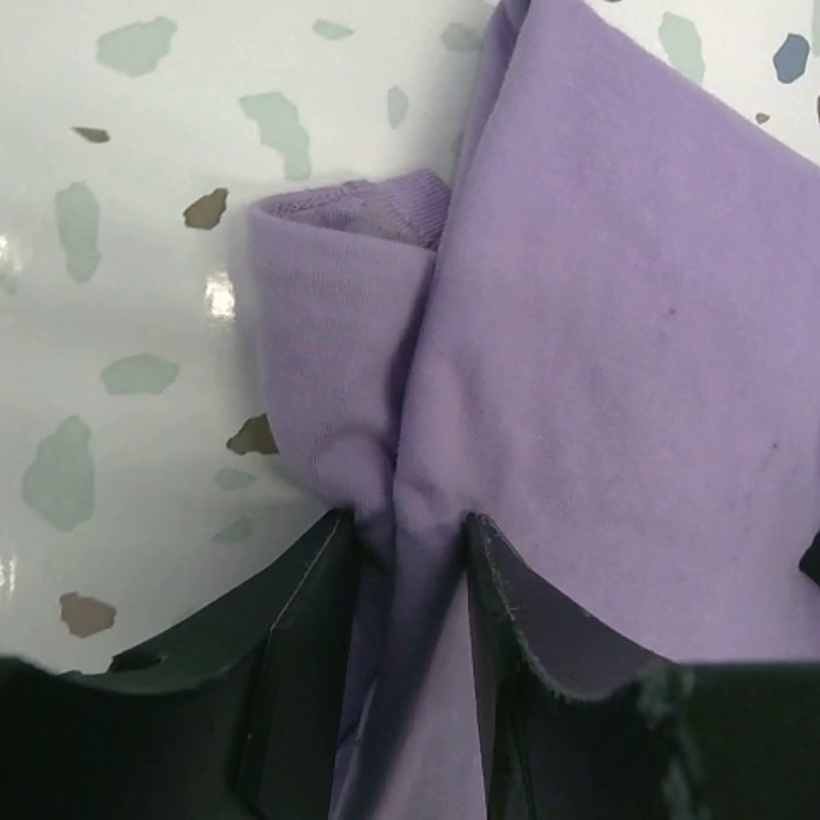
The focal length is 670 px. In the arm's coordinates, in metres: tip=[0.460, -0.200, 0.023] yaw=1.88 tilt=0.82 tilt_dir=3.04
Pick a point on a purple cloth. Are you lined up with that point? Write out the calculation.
Purple cloth: at (665, 351)
Where the gripper would land, going straight down: (409, 525)
Error right in the picture ≈ 0.071 m
Error up in the picture ≈ 0.039 m
Picture right, in the arm's axes = (cos(yaw), sin(yaw)) = (cos(1.88), sin(1.88)) = (-0.304, 0.953)
Picture up, in the arm's axes = (-sin(yaw), cos(yaw)) = (-0.953, -0.304)
Move = error right × picture right + error up × picture up = 0.071 × (-0.304, 0.953) + 0.039 × (-0.953, -0.304) = (-0.059, 0.056) m
Target = tip + move = (0.460, -0.200) + (-0.059, 0.056) = (0.401, -0.144) m
Distance to move = √((-0.059)² + 0.056²) = 0.081 m
Lined up (within 0.02 m)? 0.081 ≥ 0.02, so no
